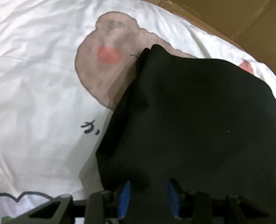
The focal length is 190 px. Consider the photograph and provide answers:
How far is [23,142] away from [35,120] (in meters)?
0.029

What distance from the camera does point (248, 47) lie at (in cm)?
43.2

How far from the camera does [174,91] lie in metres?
0.233

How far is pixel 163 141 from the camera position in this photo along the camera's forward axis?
197mm

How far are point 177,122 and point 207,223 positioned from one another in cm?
15.7

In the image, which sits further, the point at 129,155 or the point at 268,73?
the point at 268,73

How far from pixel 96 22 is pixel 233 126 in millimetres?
269

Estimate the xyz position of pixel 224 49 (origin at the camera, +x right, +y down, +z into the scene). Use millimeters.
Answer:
(193, -151, 372)

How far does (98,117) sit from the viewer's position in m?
0.217

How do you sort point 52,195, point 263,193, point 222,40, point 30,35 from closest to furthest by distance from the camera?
1. point 52,195
2. point 263,193
3. point 30,35
4. point 222,40

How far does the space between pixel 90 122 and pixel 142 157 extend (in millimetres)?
76

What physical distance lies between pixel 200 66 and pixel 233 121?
0.094 meters

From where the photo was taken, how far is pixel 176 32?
332mm

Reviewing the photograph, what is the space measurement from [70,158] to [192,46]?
0.953ft

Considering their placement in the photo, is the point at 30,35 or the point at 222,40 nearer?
the point at 30,35

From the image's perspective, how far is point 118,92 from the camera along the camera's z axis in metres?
0.238

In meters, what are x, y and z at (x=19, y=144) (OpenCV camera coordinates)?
(-0.135, 0.031, 0.173)

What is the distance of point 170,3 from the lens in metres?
0.425

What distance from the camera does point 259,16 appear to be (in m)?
0.343

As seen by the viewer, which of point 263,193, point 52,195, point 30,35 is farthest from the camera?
point 30,35

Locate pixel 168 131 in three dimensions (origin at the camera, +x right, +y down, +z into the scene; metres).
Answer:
(0.035, 0.021, 0.206)

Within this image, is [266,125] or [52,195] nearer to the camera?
[52,195]

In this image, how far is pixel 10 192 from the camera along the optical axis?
14.9 cm
